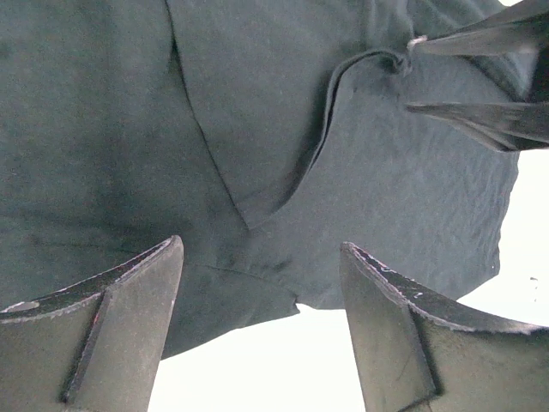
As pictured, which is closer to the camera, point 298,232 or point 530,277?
point 298,232

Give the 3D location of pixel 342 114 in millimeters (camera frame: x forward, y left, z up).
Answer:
(289, -60, 81)

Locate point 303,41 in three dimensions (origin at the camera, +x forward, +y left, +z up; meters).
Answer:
(0.255, -0.023, 0.127)

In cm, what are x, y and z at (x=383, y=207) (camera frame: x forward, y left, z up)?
(34.3, -11.3, 0.1)

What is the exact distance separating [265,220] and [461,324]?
0.632 feet

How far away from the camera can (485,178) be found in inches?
18.61

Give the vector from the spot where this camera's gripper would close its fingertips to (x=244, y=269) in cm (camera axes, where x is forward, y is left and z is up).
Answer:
(9.5, 1.5, -2.6)

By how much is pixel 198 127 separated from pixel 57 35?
8.5 cm

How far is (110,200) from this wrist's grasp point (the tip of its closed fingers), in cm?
9.5

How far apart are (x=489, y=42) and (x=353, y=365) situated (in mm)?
314

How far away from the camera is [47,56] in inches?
6.49

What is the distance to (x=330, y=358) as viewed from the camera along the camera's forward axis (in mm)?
332

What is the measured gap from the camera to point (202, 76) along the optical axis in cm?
20.9

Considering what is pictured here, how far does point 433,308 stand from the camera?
7.8 centimetres

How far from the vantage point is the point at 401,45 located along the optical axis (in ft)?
1.053

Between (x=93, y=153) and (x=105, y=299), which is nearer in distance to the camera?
(x=105, y=299)

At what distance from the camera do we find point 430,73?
36.0 centimetres

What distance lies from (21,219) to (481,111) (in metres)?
0.269

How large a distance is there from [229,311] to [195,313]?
0.027 meters

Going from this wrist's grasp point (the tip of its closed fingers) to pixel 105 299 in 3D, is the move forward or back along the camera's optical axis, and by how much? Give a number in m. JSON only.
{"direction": "back", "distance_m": 0.066}

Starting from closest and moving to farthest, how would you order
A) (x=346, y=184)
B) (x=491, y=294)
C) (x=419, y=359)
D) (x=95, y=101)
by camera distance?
(x=419, y=359)
(x=95, y=101)
(x=346, y=184)
(x=491, y=294)

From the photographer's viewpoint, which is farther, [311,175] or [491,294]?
[491,294]

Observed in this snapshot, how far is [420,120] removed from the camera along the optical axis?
361mm

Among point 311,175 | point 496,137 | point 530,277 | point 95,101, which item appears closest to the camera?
point 95,101

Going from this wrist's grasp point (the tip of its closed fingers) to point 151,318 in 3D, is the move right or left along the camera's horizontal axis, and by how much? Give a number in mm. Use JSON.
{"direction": "left", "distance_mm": 35}

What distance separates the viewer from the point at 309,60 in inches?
10.23

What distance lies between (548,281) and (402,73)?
627 millimetres
